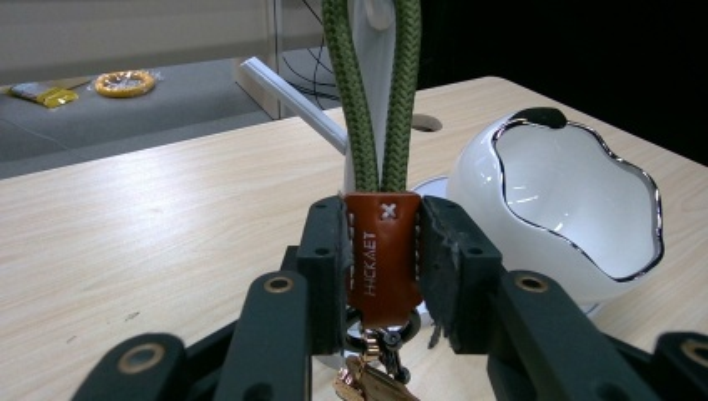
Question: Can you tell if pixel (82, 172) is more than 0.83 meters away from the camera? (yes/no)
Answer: No.

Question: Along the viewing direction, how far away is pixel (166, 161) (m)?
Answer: 0.358 meters.

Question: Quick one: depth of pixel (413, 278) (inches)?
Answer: 3.6 inches.

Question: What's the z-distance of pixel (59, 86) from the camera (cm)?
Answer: 167.1 centimeters.

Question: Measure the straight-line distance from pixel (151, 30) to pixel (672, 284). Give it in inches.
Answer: 57.1 inches.

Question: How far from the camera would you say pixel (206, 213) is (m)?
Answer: 0.306 meters.

